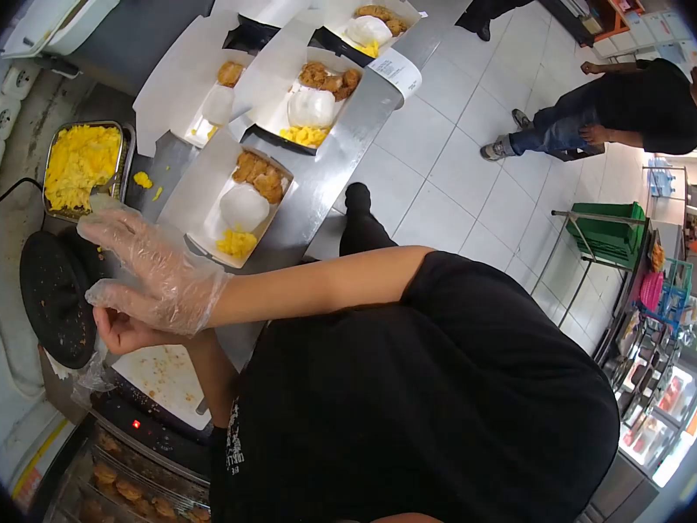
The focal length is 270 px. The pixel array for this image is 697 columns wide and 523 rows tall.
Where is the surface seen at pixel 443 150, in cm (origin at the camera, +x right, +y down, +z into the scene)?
(51.8, -60.8, 131.4)

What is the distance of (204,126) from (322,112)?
0.244m

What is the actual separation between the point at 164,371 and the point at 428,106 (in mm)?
1606

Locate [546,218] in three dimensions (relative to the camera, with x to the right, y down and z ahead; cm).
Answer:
(144.3, -31.0, 154.6)

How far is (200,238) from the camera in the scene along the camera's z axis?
1.411ft

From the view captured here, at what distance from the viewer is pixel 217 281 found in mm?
220

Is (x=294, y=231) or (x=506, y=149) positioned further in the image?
(x=506, y=149)

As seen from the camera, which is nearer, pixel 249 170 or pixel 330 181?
pixel 249 170

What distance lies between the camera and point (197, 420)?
50.9 cm

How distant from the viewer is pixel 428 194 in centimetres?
135.7

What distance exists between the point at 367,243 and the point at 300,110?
0.435 meters

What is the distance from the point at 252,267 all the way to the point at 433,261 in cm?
34.8

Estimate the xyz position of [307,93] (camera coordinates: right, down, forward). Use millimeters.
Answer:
(-69, -282, 384)

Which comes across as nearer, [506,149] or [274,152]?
[274,152]

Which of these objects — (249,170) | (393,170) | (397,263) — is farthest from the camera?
(393,170)

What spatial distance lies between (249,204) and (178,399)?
0.508 m

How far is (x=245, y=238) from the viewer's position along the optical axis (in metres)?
0.438

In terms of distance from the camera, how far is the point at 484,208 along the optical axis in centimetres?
143.6

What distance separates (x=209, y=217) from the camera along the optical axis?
44.1 centimetres

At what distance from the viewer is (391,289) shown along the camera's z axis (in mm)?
262

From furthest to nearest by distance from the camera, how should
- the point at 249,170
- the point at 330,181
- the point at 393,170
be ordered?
the point at 393,170 → the point at 330,181 → the point at 249,170

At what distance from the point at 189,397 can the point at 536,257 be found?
2096 mm

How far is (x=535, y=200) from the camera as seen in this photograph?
151.2 centimetres
